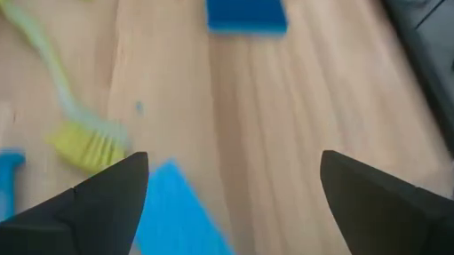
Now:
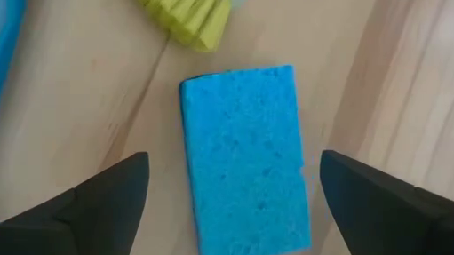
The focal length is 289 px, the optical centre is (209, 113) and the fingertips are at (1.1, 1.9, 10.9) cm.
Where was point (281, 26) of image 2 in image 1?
[162, 141]
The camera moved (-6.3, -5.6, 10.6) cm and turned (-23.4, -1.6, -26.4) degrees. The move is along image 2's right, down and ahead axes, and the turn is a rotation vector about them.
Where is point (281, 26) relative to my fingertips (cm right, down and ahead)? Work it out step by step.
Match in image 1: (162, 141)
Lens distortion: small
Corrected for the turn = (162, 141) rotated by (23.4, 1.6, 26.4) degrees = (188, 0)
Parallax in x = 188 − 281 = -93 px
Pixels from centre = 188 − 209 = -21 px
Depth = (focal length × move right − pixels from centre × move ahead) ÷ parallax = (289 × (-6.3) − (-21) × 10.6) ÷ (-93) = (-1820.7 − (-222.6)) ÷ (-93) = -1598.1 ÷ (-93) = 17.2 cm
Right of the camera = (x − centre x) × depth ÷ focal length = (281 − 209) × 17.2 ÷ 289 = 4.3 cm
Down from the camera = (y − centre y) × depth ÷ focal length = (26 − 113) × 17.2 ÷ 289 = -5.2 cm
From the fingertips = (right, down, depth) − fingertips = (4.3, -5.2, 17.2) − (1.1, 1.9, 10.9) = (3.2, -7.1, 6.3) cm
Would the fingertips close on that exact spot? no
